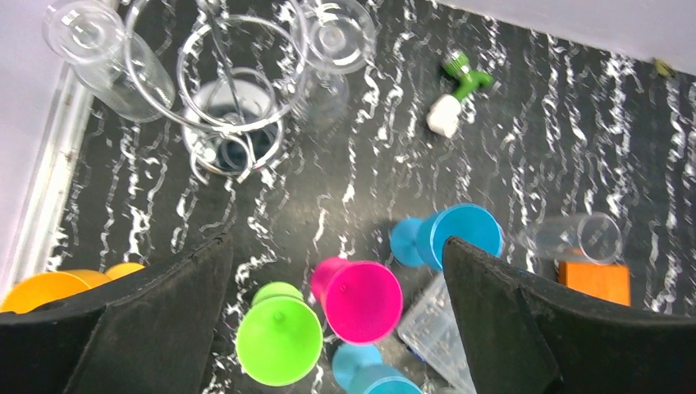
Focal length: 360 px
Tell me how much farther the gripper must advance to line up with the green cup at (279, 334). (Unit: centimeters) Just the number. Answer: 4.3
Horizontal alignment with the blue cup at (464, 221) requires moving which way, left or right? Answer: right
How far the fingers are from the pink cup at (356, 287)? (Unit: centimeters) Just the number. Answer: 32.0
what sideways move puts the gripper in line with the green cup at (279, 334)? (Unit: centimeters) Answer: left 6.1
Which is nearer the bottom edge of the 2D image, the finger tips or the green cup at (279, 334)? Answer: the green cup at (279, 334)
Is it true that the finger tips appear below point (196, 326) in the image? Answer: no
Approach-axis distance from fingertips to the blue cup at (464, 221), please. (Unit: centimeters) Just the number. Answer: 17.6
